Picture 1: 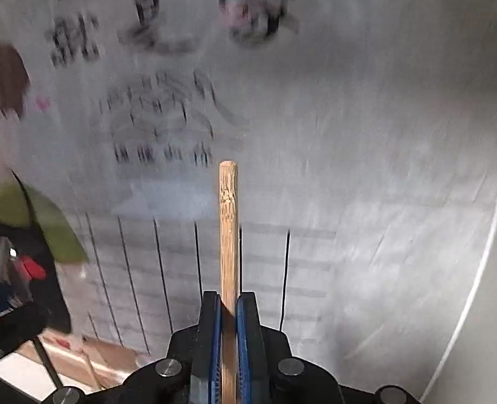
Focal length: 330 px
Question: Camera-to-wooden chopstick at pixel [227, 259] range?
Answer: 11.3 cm

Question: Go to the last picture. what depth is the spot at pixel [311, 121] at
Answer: 23.9 cm

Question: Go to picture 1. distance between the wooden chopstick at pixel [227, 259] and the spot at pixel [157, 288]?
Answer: 24.6 cm

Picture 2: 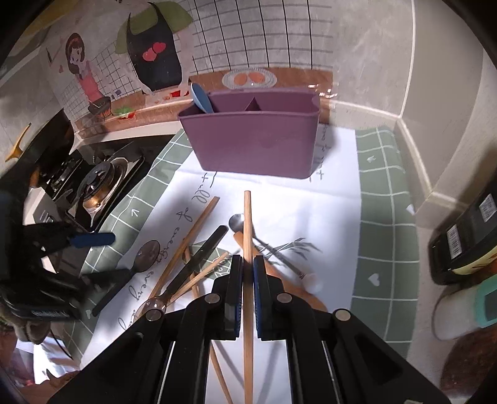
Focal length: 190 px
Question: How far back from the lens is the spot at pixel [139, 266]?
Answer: 21.6 cm

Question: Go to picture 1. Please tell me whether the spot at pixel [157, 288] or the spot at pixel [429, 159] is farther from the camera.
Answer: the spot at pixel [157, 288]

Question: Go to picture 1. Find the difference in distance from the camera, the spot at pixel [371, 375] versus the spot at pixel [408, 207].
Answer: 7.1 cm

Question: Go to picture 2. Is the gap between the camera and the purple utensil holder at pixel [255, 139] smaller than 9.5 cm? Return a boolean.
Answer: false

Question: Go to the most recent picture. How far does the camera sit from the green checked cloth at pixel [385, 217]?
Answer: 20.1 cm

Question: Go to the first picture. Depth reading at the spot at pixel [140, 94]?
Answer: 25.8 cm

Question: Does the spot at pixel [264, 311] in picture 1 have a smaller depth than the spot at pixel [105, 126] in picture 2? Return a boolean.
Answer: true

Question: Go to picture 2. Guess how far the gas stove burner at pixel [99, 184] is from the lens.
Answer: 30.7 cm

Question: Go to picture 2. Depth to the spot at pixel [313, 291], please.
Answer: 17.1 cm

